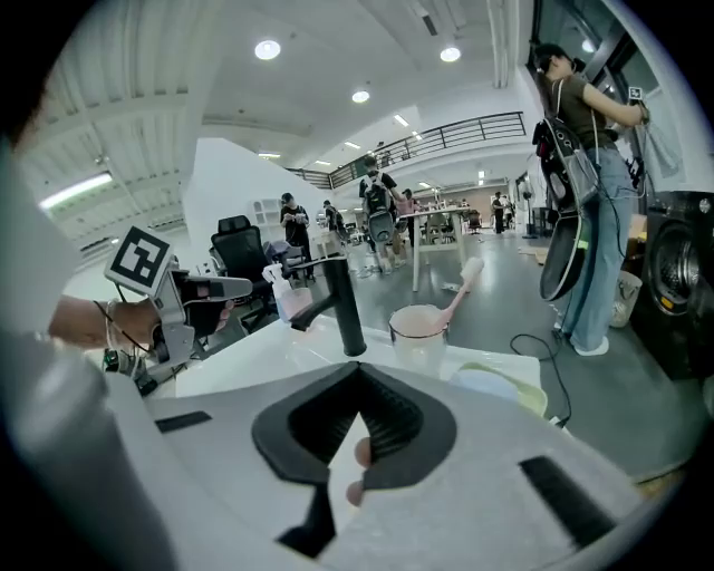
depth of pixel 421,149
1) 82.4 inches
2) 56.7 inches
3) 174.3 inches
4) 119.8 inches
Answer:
3)
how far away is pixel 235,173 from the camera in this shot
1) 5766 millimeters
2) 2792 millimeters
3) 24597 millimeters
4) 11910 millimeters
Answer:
2)
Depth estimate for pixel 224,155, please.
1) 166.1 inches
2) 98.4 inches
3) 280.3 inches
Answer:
2)
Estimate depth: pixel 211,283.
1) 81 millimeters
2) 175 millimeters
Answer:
2)
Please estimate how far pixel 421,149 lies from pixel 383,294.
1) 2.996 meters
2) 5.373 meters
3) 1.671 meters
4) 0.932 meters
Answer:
2)
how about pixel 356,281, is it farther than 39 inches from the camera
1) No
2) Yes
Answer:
2)
